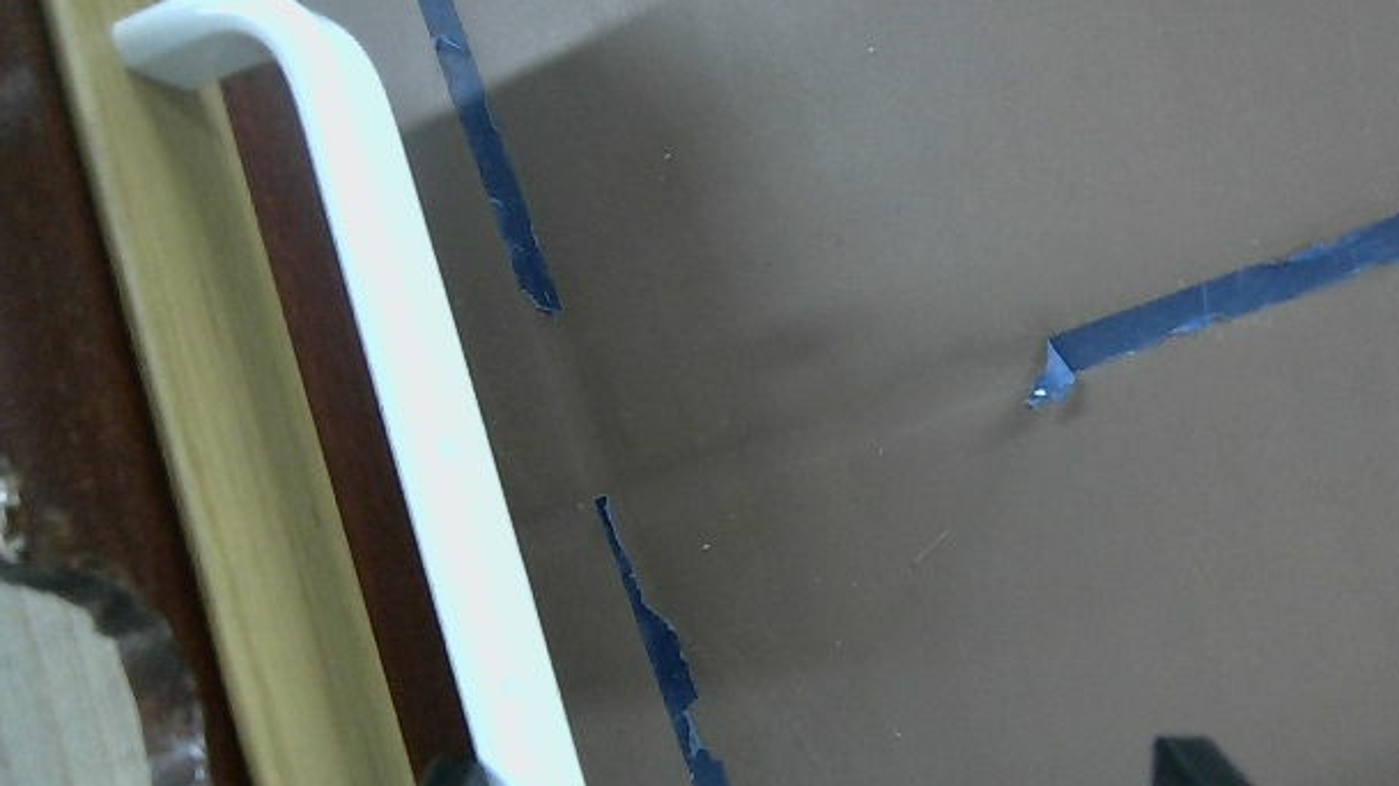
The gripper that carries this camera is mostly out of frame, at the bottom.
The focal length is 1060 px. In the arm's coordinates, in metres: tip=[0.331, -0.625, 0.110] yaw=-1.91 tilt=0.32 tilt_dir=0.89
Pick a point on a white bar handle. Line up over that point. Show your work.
White bar handle: at (207, 33)
Going straight down, the gripper lands at: (921, 624)
Offset right in the image: about -0.085 m
Offset up in the image: about 0.113 m
Image right, in the arm's axes = (cos(yaw), sin(yaw)) = (cos(-1.91), sin(-1.91)) = (-0.333, -0.943)
Image up, in the arm's axes = (-sin(yaw), cos(yaw)) = (0.943, -0.333)
Move = offset right * image right + offset up * image up = -0.085 * (-0.333, -0.943) + 0.113 * (0.943, -0.333) = (0.135, 0.043) m
Target = tip + move = (0.331, -0.625) + (0.135, 0.043) = (0.466, -0.582) m
Length of the move = sqrt(0.135^2 + 0.043^2) = 0.142 m
Already lined up (within 0.02 m)? 0.142 >= 0.02, so no
